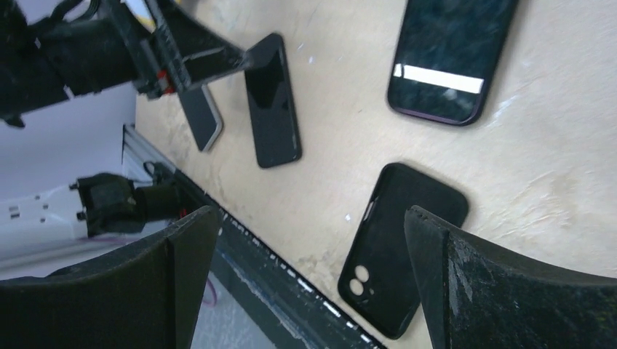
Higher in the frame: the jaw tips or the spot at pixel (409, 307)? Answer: The jaw tips
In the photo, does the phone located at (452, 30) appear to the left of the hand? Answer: Nope
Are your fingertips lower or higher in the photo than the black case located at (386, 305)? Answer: Higher
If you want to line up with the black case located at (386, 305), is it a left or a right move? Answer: Right
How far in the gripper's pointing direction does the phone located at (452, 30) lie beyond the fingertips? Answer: 13.7 centimetres
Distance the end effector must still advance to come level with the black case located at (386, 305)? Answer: 0.9 centimetres
